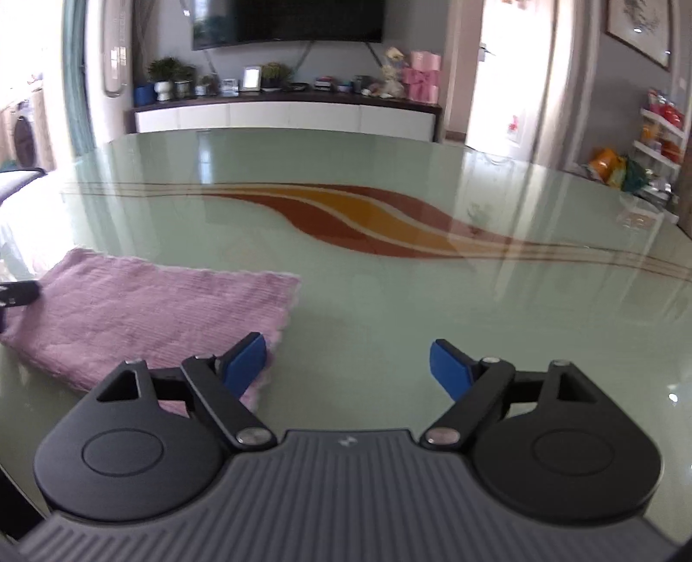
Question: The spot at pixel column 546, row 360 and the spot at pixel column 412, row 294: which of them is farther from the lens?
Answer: The spot at pixel column 412, row 294.

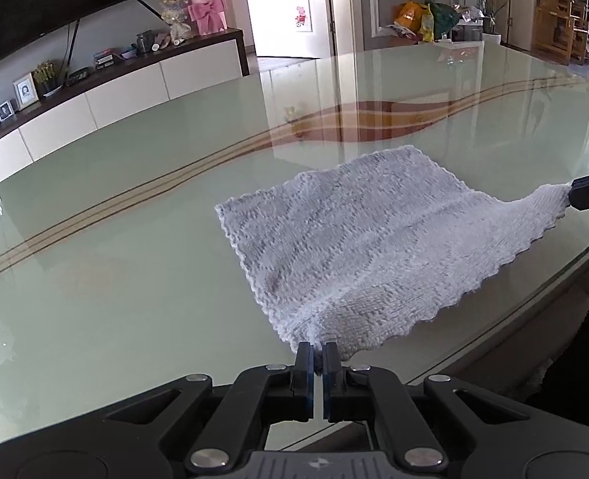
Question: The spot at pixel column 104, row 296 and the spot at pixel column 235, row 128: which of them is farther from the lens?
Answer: The spot at pixel column 235, row 128.

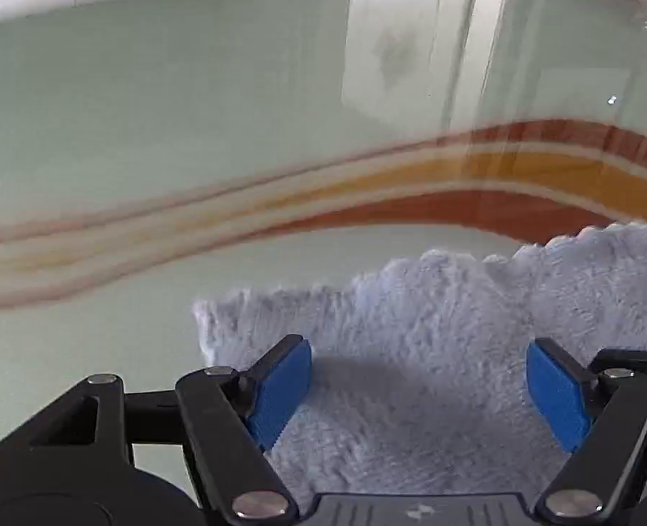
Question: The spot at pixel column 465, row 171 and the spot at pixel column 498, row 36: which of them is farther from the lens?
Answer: The spot at pixel column 498, row 36.

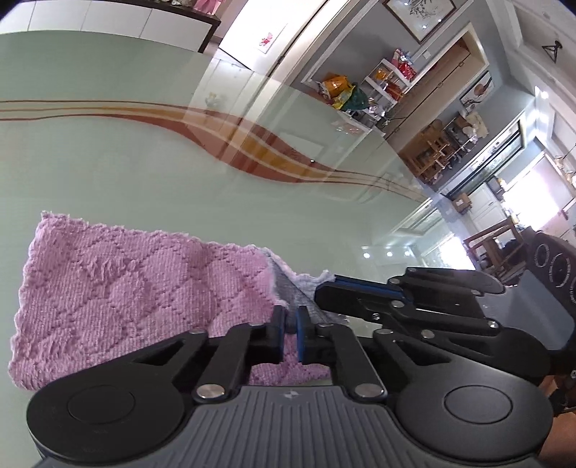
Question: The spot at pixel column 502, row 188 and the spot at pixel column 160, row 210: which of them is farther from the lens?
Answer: The spot at pixel column 502, row 188.

